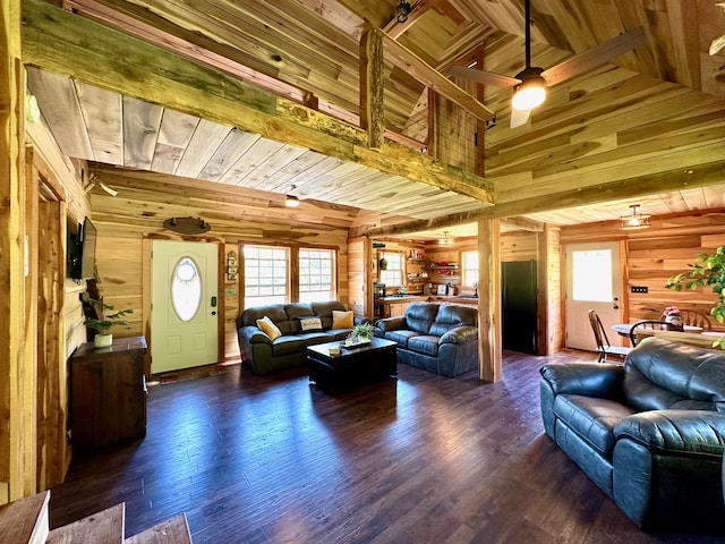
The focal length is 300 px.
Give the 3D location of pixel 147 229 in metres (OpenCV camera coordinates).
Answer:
(-3.29, -0.65, 4.56)

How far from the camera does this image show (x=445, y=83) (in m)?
2.93

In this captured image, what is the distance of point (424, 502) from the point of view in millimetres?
1984

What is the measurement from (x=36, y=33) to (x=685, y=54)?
4.20m

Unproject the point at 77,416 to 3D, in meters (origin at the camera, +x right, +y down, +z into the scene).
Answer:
(-2.46, 1.25, 2.57)

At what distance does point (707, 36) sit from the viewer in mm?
2023

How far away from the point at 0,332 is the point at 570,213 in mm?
6065

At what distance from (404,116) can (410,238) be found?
338cm

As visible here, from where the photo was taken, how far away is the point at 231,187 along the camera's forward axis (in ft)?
16.6

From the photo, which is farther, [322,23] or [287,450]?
[322,23]

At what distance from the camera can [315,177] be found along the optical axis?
9.17ft

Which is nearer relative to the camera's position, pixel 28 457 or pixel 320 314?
pixel 28 457

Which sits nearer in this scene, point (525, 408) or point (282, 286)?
point (525, 408)

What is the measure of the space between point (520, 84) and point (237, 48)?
9.97ft

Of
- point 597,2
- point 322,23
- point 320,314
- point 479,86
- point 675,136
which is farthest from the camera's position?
point 320,314

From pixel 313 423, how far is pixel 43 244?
8.62ft

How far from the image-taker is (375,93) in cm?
250

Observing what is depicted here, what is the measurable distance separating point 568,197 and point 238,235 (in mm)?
5054

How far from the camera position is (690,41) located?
216cm

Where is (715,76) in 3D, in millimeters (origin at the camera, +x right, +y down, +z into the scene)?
(2796, -1548, 2357)

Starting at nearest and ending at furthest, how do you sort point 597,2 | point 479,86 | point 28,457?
point 28,457, point 597,2, point 479,86

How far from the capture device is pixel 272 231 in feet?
19.2

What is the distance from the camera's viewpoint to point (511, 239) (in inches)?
244
